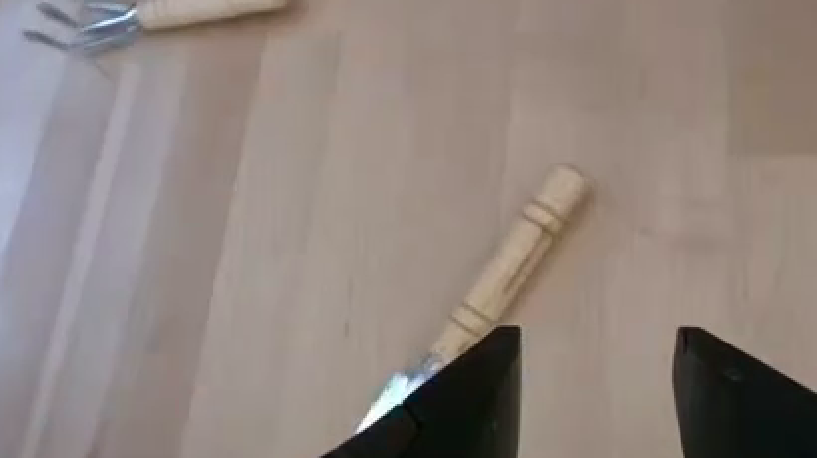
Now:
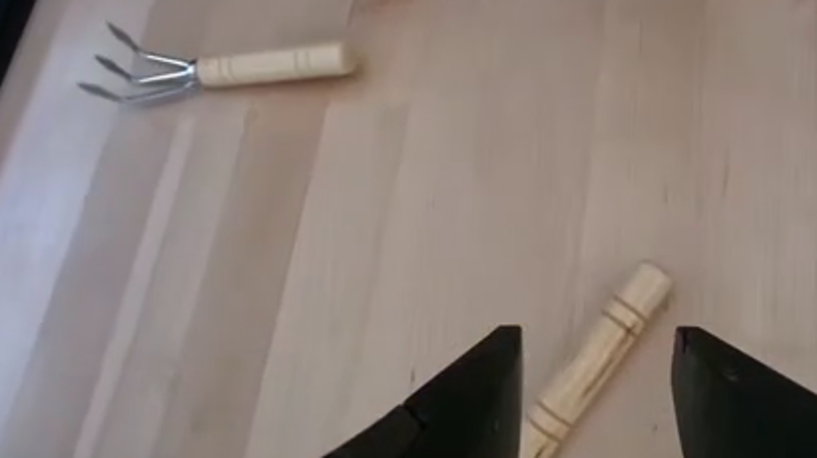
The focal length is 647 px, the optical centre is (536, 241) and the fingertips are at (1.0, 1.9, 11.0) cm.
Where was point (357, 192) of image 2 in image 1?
[295, 122]
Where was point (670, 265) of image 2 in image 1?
[587, 168]
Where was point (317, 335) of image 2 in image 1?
[260, 262]
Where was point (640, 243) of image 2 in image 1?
[561, 151]
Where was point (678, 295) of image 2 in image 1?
[596, 196]
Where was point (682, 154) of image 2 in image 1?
[599, 64]
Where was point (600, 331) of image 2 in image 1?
[519, 231]
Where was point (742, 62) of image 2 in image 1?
out of view
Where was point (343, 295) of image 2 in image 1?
[284, 223]
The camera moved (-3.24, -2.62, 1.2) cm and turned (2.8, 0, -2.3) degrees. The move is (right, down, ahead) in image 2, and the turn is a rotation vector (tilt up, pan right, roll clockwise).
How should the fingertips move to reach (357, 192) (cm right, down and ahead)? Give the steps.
Match in image 1: (295, 122)
Lens distortion: small
With the camera's turn undone = (295, 122) rotated by (-2.8, 0, 2.3) degrees = (301, 145)
Disparity in x = 301 - 357 = -56 px
Pixels from centre = 301 - 536 = -235 px
Depth = (focal length * move right - pixels from centre * move ahead) / disparity = (647 * (-3.24) - (-235) * 1.2) / (-56) = (-2096.28 - (-282)) / (-56) = -1814.28 / (-56) = 32.4 cm
Right of the camera = (x - centre x) * depth / focal length = (357 - 536) * 32.4 / 647 = -9.0 cm
Down from the camera = (y - centre y) * depth / focal length = (192 - 241) * 32.4 / 647 = -2.5 cm
Offset = (right, down, depth) - fingertips = (-9.0, -2.5, 32.4) - (1.0, 1.9, 11.0) = (-10.0, -4.4, 21.4) cm
If I closed now, would that point be between the fingertips? no
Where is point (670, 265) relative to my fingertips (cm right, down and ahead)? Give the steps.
Match in image 1: (587, 168)
Lens distortion: small
With the camera's turn undone = (587, 168) rotated by (-2.8, 0, 2.3) degrees = (589, 202)
Disparity in x = 589 - 670 = -81 px
Pixels from centre = 589 - 536 = 53 px
Depth = (focal length * move right - pixels from centre * move ahead) / disparity = (647 * (-3.24) - 53 * 1.2) / (-81) = (-2096.28 - 63.6) / (-81) = -2159.88 / (-81) = 26.7 cm
Right of the camera = (x - centre x) * depth / focal length = (670 - 536) * 26.7 / 647 = 5.5 cm
Down from the camera = (y - centre y) * depth / focal length = (265 - 241) * 26.7 / 647 = 1.0 cm
Offset = (right, down, depth) - fingertips = (5.5, 1.0, 26.7) - (1.0, 1.9, 11.0) = (4.5, -0.9, 15.7) cm
If I closed now, would that point be between the fingertips? no
